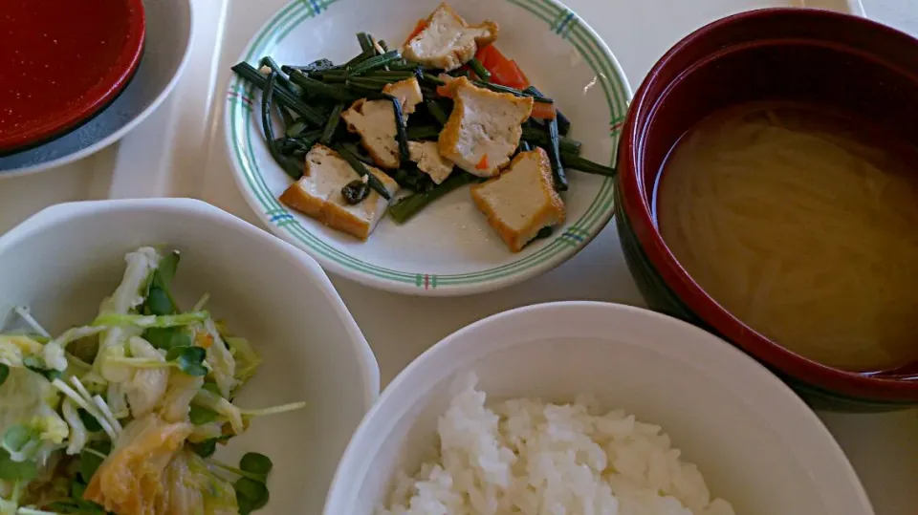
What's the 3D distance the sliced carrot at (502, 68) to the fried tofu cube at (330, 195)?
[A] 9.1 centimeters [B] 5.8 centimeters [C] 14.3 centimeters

A

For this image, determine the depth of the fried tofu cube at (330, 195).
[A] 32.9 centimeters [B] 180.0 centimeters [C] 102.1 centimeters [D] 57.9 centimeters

A

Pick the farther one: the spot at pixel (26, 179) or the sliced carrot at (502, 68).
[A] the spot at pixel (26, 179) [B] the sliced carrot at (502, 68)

B

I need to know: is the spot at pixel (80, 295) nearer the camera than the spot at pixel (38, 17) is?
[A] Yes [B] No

A

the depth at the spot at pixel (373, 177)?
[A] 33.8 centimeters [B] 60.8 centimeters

A

